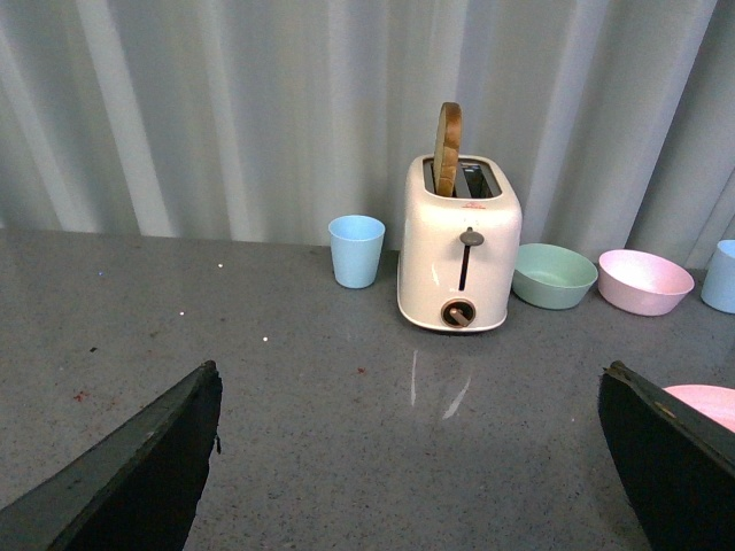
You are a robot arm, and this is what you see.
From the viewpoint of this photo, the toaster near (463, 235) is 46.1cm away.
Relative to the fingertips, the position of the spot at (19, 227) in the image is higher.
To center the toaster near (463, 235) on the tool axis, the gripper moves 8.8cm right and 12.1cm down.
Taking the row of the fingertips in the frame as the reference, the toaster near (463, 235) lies above it.
